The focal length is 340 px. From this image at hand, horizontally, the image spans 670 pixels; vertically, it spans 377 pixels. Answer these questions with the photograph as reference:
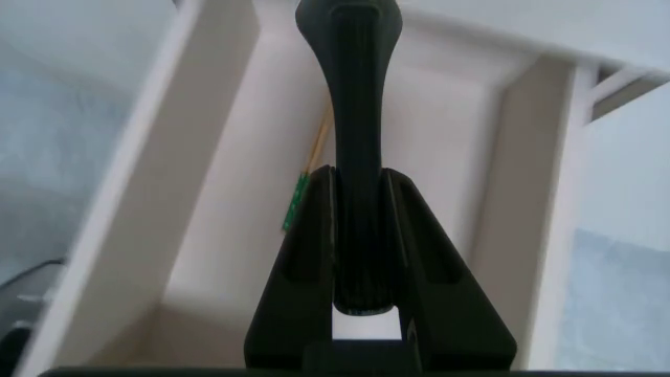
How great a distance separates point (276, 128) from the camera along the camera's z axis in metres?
0.428

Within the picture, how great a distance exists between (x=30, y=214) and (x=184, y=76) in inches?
32.14

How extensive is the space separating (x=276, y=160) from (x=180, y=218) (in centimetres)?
12.8

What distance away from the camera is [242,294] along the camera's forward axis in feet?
1.312

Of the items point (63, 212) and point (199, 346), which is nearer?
point (199, 346)

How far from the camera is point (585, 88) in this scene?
0.266 meters

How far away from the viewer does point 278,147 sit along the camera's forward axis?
426mm

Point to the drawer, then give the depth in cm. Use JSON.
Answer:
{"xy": [199, 157], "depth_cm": 37.9}

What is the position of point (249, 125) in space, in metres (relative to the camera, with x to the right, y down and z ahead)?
(-0.103, -0.078, 0.427)

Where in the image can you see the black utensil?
(351,94)

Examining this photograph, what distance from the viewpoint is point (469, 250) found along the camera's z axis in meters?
0.410

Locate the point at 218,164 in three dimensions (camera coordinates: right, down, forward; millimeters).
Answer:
(-140, -28, 418)

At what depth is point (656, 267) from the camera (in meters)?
0.759

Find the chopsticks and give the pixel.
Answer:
[302,180]

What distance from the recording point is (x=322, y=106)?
427mm

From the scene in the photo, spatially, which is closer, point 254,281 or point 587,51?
point 587,51

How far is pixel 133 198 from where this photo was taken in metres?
0.282

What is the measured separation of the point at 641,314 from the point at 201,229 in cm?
92.6

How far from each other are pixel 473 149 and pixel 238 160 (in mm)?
294
